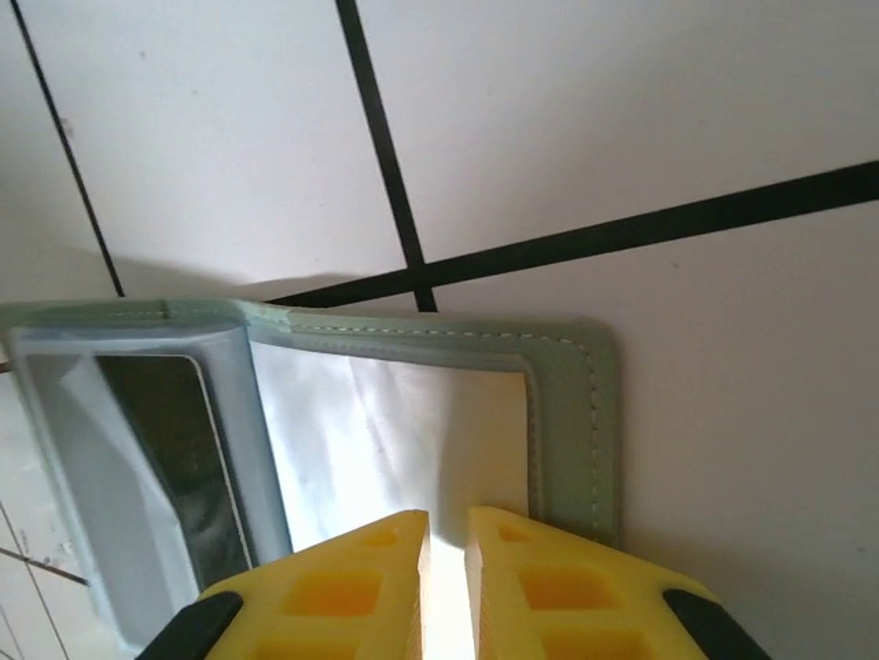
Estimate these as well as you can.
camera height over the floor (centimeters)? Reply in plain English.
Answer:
The camera is 7.2 centimeters above the floor.
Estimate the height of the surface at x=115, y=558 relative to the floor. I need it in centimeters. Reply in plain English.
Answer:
Measured up from the floor, the surface at x=115, y=558 is at 2.2 centimeters.
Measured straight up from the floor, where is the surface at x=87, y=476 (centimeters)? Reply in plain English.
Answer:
The surface at x=87, y=476 is 2.2 centimeters above the floor.
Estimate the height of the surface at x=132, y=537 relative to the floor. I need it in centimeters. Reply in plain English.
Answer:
Measured up from the floor, the surface at x=132, y=537 is at 2.1 centimeters.
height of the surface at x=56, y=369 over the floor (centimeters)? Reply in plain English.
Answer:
Relative to the floor, the height of the surface at x=56, y=369 is 2.2 centimeters.
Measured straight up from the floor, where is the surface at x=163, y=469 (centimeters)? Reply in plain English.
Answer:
Measured up from the floor, the surface at x=163, y=469 is at 1.8 centimeters.
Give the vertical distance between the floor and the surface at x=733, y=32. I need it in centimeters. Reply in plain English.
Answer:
Relative to the floor, the height of the surface at x=733, y=32 is 0.0 centimeters.
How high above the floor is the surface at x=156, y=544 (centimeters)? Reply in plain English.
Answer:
The surface at x=156, y=544 is 2.0 centimeters above the floor.
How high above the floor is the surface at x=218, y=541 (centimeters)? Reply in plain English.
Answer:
Measured up from the floor, the surface at x=218, y=541 is at 1.6 centimeters.
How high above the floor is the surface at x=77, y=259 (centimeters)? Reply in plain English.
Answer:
Measured up from the floor, the surface at x=77, y=259 is at 0.0 centimeters.
